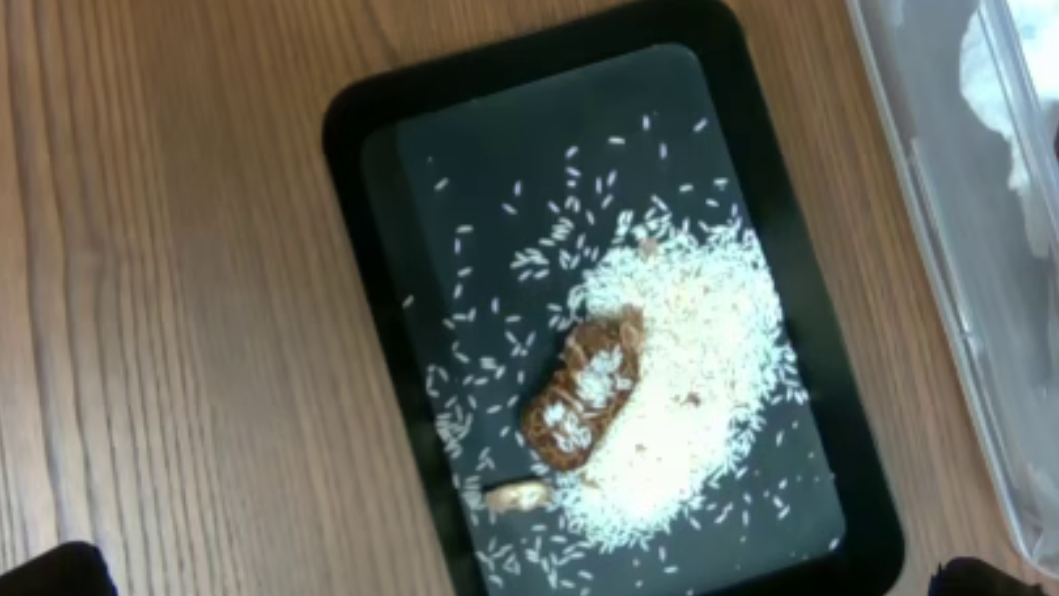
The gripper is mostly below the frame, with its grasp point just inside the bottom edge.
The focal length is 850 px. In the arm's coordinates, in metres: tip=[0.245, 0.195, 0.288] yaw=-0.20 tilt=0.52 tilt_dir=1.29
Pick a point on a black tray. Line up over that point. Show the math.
Black tray: at (453, 129)
Where the gripper would land: (492, 409)
Gap right in the picture ≈ -0.019 m
Gap up in the picture ≈ 0.129 m
Picture right, in the arm's axes = (cos(yaw), sin(yaw)) = (cos(-0.20), sin(-0.20)) = (0.980, -0.199)
Picture up, in the arm's axes = (-sin(yaw), cos(yaw)) = (0.199, 0.980)
Move = gap right × picture right + gap up × picture up = -0.019 × (0.980, -0.199) + 0.129 × (0.199, 0.980) = (0.007, 0.130) m
Target = tip + move = (0.245, 0.195) + (0.007, 0.130) = (0.252, 0.325) m
Length of the move = √(0.007² + 0.130²) = 0.130 m
Lined up to begin with (within 0.02 m)? 0.130 ≥ 0.02, so no
